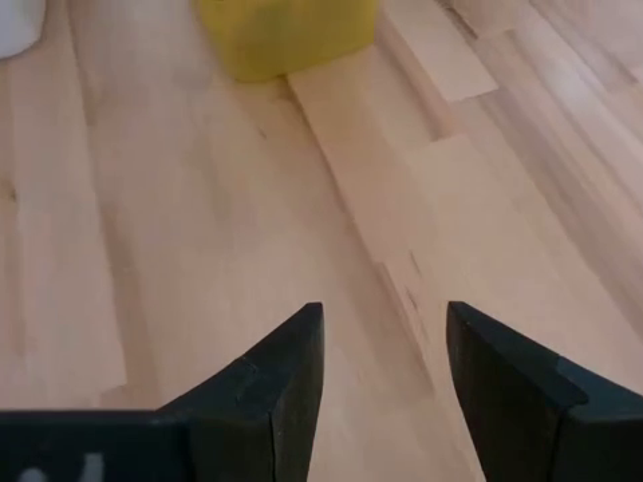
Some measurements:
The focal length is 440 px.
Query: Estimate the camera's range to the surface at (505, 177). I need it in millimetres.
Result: It's 260 millimetres away.
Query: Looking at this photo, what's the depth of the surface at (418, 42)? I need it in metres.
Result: About 0.318 metres.
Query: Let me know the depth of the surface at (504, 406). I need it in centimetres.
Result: The camera is 7.3 centimetres from the surface at (504, 406).
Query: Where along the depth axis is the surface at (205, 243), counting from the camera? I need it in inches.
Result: 9.9 inches.
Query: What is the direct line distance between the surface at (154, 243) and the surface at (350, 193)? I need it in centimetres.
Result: Close to 11.6 centimetres.
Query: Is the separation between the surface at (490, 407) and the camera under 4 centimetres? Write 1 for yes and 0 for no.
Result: 0
